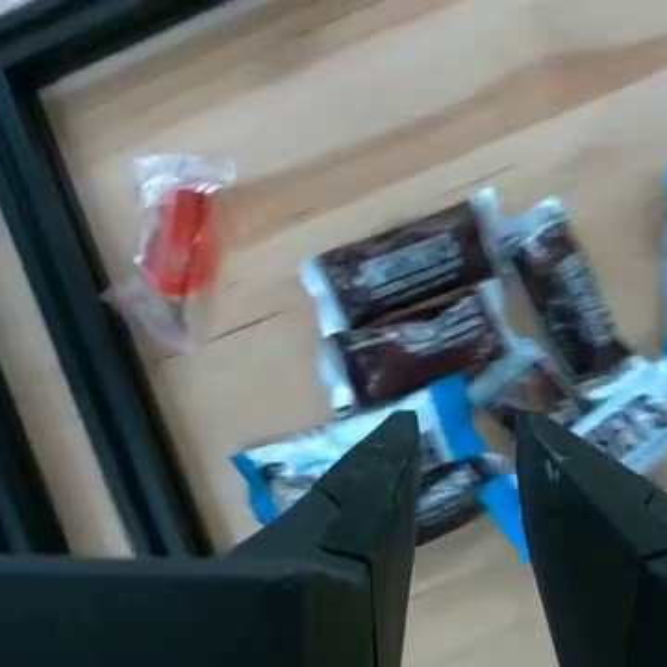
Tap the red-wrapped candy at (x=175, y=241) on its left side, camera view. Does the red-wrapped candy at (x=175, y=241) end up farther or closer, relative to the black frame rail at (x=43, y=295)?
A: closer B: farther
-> B: farther
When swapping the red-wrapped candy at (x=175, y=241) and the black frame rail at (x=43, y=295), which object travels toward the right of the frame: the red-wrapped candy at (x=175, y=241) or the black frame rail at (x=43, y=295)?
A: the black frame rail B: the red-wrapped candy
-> A: the black frame rail
